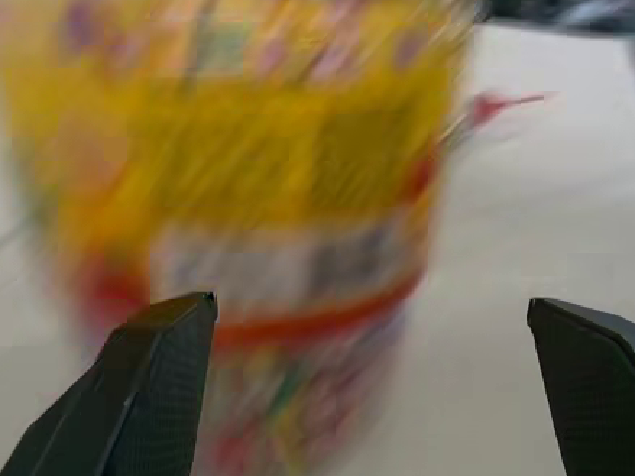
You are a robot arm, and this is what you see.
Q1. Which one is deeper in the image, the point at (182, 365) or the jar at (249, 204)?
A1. jar at (249, 204)

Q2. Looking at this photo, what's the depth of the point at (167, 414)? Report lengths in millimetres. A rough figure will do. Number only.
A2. 75

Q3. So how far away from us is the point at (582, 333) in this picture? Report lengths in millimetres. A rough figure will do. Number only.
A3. 81

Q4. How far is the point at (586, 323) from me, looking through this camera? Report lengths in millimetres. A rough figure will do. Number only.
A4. 81

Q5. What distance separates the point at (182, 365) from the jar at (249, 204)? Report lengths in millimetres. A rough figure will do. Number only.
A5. 35

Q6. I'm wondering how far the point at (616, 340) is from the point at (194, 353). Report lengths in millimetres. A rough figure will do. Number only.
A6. 62

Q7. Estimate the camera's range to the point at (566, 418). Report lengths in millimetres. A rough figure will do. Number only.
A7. 86

